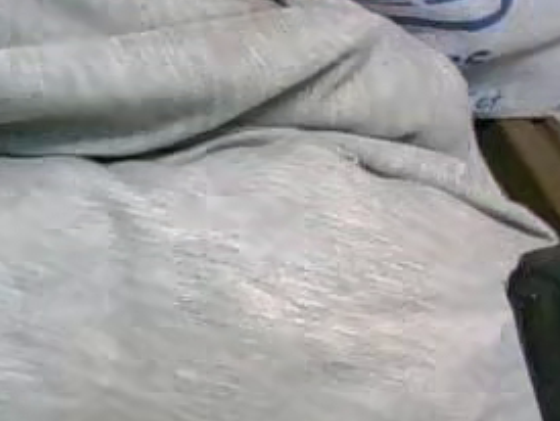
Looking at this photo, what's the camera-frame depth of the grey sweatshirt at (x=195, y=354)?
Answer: 0.221 metres.
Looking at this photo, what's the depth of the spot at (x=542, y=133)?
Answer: 0.383 metres.
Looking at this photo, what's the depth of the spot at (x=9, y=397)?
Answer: 0.221 metres.
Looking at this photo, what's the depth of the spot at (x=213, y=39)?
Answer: 0.239 metres.
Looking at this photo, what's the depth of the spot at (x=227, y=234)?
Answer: 0.227 metres.
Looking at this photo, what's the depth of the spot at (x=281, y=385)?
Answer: 0.221 metres.
